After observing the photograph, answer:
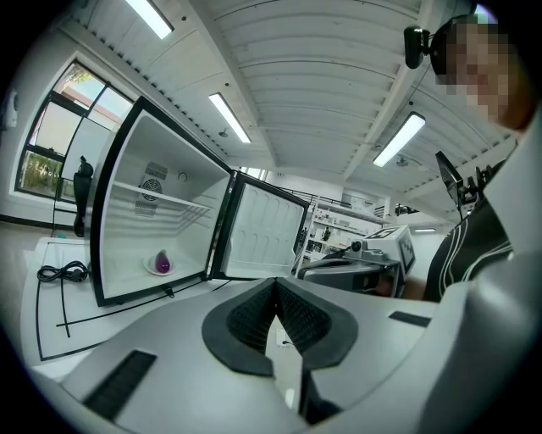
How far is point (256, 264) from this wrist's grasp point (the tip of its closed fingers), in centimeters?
49.1

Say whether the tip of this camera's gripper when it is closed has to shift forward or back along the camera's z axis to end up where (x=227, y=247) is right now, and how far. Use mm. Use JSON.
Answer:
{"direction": "forward", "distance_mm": 387}

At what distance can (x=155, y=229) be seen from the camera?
427 millimetres

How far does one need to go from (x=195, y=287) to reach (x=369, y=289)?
54.6cm

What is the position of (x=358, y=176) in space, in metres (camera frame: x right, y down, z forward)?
(2.390, -1.096, 3.014)

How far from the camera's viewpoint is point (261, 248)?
58.4 cm

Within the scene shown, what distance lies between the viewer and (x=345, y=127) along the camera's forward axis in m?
1.715

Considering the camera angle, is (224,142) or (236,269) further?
(224,142)

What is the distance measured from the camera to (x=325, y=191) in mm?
3656

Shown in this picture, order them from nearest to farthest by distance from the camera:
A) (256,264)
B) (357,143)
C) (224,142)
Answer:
(256,264) → (357,143) → (224,142)

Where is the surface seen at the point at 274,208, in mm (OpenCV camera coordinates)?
(18, -37, 602)

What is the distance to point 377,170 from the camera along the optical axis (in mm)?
2455

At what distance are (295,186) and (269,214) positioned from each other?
11.384ft

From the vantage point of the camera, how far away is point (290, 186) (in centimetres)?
388.0

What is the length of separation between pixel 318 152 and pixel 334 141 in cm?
55.5

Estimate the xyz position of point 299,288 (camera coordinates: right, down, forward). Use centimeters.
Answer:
(2.0, 5.1, 8.3)

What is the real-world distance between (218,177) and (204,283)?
0.452 meters

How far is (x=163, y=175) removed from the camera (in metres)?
0.410

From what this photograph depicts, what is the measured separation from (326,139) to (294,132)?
663mm

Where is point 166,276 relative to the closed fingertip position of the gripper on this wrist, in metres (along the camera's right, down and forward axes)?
(-0.351, 0.144, 0.219)

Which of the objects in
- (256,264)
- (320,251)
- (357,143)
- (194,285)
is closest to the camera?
(194,285)

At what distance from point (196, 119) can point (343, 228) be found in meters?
4.526

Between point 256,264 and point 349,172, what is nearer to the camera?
point 256,264

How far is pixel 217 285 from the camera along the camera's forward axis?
0.497m

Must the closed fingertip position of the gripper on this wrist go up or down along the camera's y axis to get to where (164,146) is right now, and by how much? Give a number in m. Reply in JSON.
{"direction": "up", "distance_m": 0.261}

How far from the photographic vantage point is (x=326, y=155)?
269.9 cm

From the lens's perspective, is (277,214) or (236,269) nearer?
(236,269)
